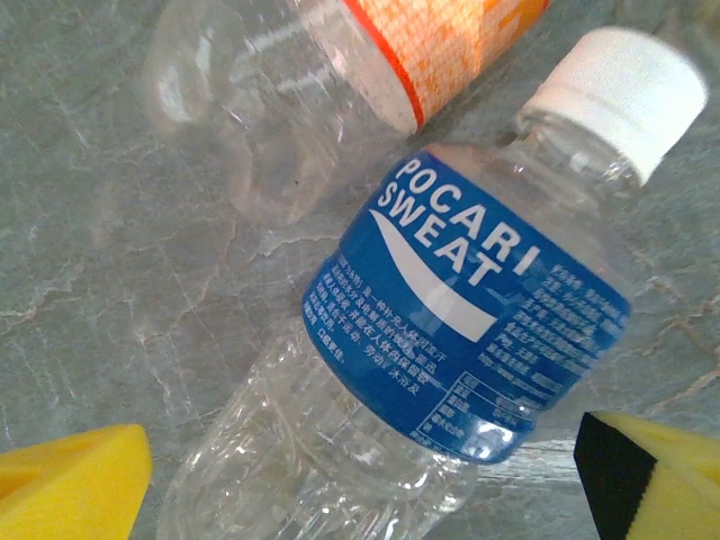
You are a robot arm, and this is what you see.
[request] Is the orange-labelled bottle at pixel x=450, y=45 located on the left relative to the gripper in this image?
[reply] no
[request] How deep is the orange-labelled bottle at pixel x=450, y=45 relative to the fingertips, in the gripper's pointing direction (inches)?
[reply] 1.3 in along the approach axis.
